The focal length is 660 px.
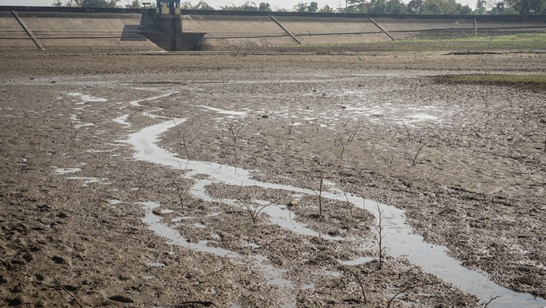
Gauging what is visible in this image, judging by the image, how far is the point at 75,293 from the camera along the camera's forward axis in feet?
17.9

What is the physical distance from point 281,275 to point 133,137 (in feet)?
27.3

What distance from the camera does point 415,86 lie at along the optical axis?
25.2 metres

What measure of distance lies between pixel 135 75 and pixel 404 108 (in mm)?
15402

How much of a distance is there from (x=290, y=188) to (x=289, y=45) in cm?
5680

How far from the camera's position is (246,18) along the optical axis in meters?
73.4

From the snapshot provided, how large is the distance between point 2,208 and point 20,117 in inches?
339

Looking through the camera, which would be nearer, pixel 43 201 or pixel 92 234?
pixel 92 234

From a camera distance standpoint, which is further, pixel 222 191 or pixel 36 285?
pixel 222 191

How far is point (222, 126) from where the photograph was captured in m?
15.0

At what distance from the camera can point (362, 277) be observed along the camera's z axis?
602cm

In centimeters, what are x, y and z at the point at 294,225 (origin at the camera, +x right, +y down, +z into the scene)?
(25, 83, 768)

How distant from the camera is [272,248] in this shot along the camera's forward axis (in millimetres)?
6839

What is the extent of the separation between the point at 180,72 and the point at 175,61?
29.0ft

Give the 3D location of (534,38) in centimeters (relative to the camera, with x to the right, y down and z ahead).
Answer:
(2818, -1249, 7072)

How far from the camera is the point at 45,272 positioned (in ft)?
19.5

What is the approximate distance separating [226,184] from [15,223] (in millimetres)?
3208

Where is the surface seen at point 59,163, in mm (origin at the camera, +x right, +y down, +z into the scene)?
(-3494, 151, 10926)

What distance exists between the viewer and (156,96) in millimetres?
21619

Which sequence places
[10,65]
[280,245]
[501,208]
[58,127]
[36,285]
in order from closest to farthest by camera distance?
[36,285] < [280,245] < [501,208] < [58,127] < [10,65]

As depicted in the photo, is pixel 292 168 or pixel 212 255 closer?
pixel 212 255

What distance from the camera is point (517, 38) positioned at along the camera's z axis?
72.1 m

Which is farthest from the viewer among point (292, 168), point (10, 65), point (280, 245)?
point (10, 65)
